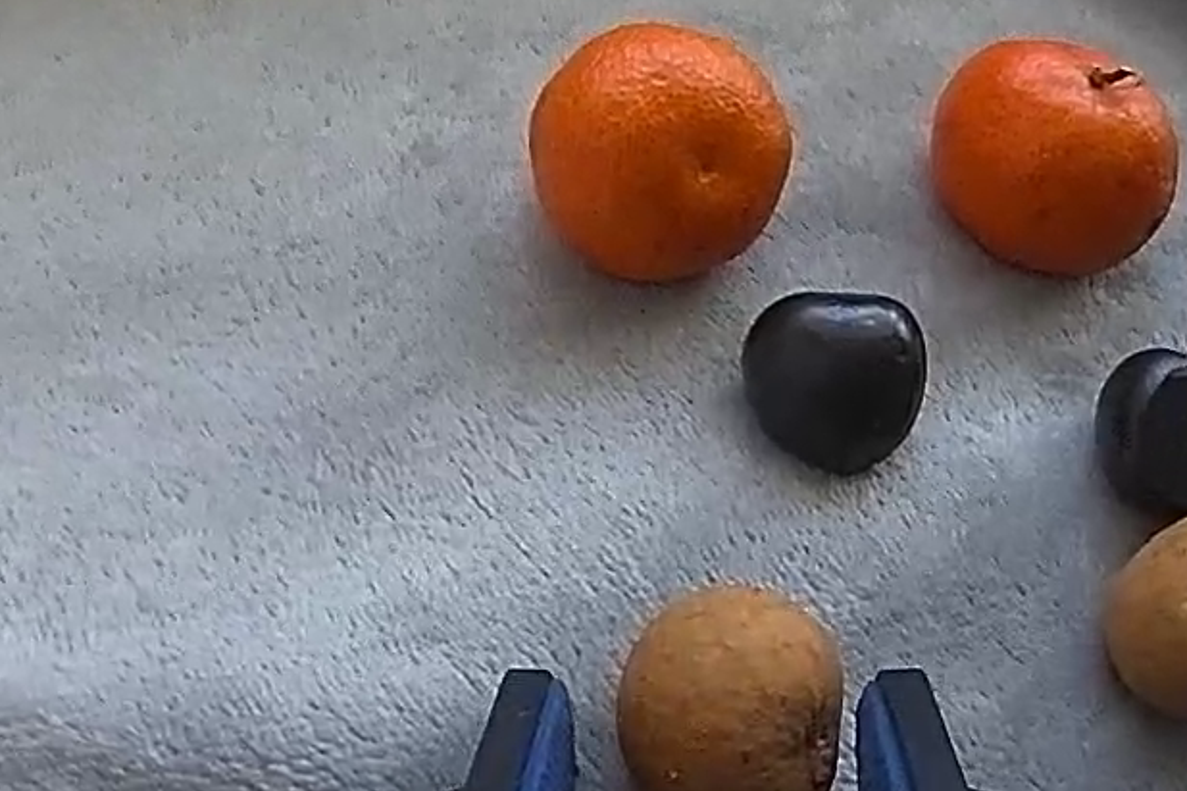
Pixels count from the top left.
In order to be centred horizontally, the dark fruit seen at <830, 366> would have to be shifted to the left.
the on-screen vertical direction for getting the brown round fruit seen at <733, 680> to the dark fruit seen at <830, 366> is up
